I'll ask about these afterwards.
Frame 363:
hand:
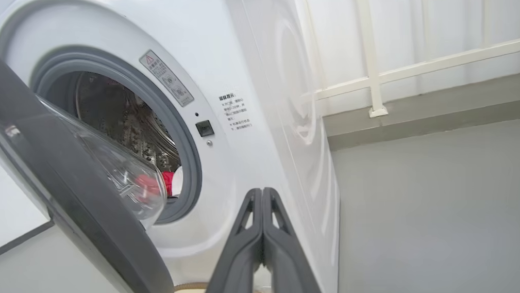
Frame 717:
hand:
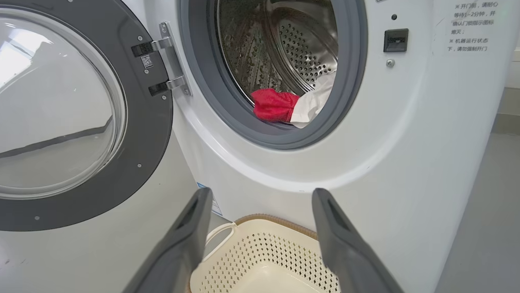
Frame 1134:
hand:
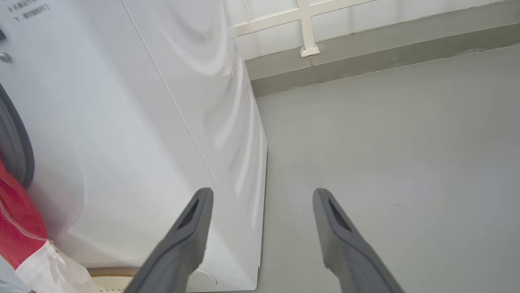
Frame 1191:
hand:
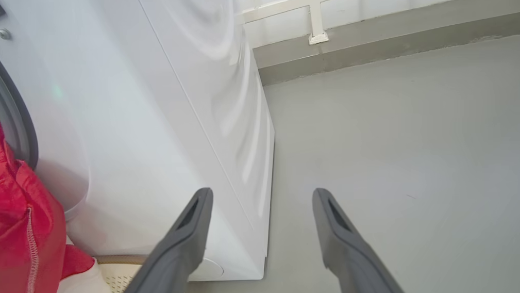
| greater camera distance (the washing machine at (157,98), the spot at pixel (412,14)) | the spot at pixel (412,14) |
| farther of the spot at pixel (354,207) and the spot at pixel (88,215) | the spot at pixel (354,207) |
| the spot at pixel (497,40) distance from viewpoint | 0.841m |
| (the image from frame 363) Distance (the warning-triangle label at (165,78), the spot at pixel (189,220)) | 0.258m |
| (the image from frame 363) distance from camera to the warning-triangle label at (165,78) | 0.340m |
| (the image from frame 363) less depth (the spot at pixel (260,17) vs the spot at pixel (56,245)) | the spot at pixel (260,17) |
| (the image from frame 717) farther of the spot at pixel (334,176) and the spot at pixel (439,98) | the spot at pixel (334,176) |
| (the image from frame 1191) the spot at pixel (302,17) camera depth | 1.046m |
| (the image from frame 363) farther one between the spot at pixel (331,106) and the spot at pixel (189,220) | the spot at pixel (331,106) |
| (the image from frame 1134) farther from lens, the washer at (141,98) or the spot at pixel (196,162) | the spot at pixel (196,162) |
